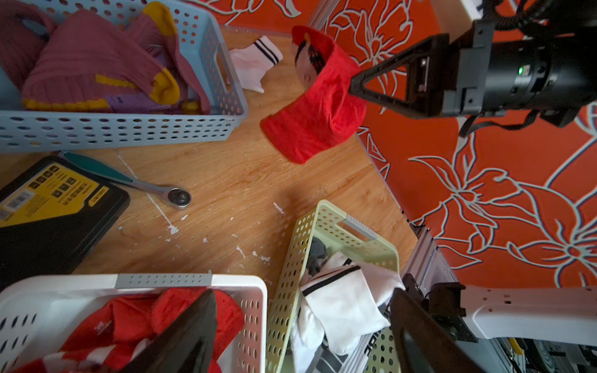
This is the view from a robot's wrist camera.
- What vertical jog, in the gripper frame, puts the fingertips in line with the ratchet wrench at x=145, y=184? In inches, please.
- 1.8 in down
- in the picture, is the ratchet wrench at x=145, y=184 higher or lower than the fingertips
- higher
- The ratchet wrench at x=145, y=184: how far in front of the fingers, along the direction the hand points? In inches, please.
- 7.5 in
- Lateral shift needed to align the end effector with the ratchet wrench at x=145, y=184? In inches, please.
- 8.4 in left
